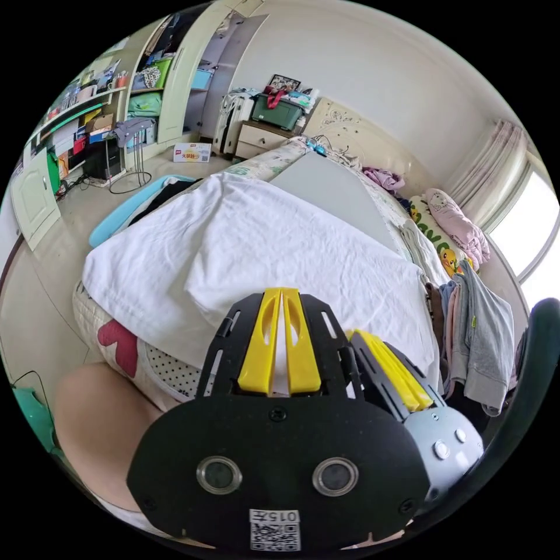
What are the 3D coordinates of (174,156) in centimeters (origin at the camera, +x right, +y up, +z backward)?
(-99.5, 118.9, -102.6)

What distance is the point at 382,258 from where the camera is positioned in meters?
0.32

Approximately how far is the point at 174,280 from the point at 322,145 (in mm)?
1648

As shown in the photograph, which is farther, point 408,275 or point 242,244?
point 408,275

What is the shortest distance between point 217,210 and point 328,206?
0.899ft

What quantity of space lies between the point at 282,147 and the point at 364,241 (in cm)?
86.3

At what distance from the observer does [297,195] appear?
0.35m

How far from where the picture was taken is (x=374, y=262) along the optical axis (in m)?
0.30

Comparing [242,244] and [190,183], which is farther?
[190,183]

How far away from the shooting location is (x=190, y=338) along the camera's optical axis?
4.64 inches

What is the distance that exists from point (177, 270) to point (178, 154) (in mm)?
1711

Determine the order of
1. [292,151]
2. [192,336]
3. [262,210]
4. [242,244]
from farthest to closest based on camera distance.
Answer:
1. [292,151]
2. [262,210]
3. [242,244]
4. [192,336]

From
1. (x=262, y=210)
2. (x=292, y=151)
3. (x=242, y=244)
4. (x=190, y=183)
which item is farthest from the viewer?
(x=292, y=151)

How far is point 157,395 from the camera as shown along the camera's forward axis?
0.10m

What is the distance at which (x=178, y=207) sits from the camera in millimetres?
203

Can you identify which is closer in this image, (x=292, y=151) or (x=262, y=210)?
(x=262, y=210)

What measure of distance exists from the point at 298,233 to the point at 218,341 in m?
0.21

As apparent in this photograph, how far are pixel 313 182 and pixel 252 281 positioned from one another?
44.7cm

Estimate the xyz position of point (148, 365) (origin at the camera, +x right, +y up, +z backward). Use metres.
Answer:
(-0.112, -0.067, -0.100)

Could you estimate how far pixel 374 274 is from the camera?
27.5 centimetres

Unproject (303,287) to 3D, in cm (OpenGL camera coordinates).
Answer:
(2.6, -0.2, -19.3)

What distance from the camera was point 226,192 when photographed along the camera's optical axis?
0.26 metres

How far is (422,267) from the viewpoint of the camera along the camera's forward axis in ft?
1.49
